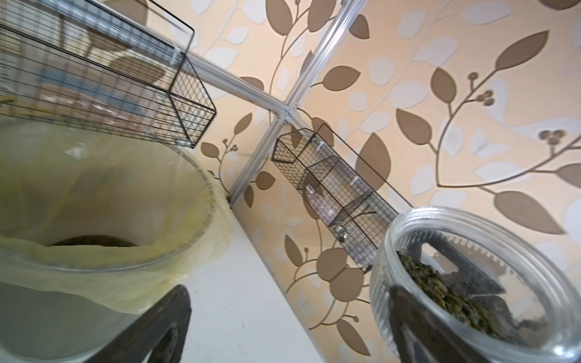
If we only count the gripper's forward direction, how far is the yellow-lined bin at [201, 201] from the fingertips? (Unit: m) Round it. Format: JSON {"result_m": 0.24}
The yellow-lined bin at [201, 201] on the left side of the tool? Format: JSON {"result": true}
